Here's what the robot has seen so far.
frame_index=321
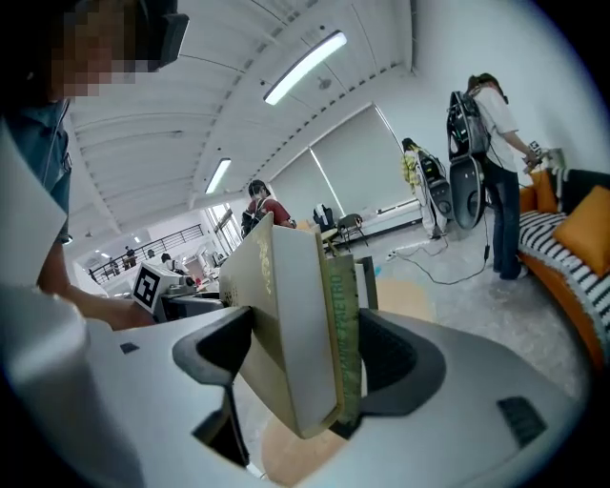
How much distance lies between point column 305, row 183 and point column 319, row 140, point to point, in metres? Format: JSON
{"result_m": 1.11}
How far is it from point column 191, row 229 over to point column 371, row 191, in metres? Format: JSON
{"result_m": 6.63}
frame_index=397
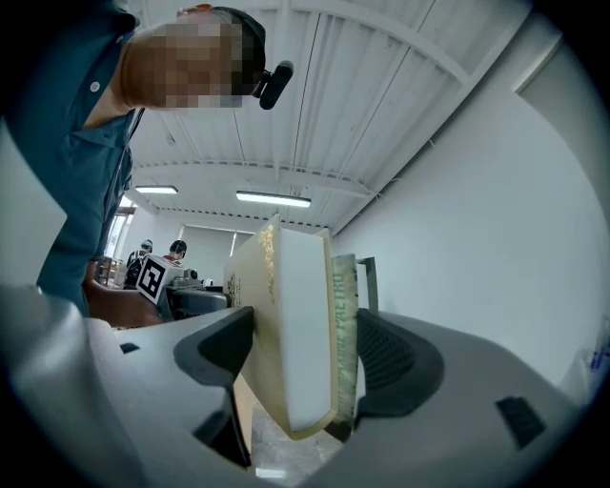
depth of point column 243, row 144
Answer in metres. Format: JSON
{"result_m": 1.56}
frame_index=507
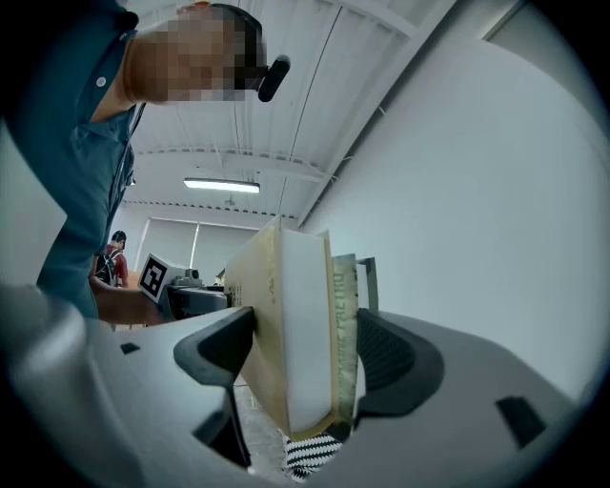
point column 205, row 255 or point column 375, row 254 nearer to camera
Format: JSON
{"result": "point column 375, row 254"}
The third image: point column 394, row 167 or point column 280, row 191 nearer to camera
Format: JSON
{"result": "point column 394, row 167"}
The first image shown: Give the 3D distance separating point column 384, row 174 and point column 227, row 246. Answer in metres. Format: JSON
{"result_m": 5.66}
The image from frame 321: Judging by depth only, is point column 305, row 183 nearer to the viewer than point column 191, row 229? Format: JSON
{"result": true}
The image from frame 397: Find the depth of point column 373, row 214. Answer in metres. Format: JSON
{"result_m": 2.28}
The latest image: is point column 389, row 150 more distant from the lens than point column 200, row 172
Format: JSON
{"result": false}
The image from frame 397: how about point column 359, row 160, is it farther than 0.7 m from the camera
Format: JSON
{"result": true}
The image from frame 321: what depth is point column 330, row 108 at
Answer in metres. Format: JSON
{"result_m": 2.37}
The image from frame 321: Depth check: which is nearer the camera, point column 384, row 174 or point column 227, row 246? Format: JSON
{"result": "point column 384, row 174"}
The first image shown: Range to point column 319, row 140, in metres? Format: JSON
{"result_m": 2.95}
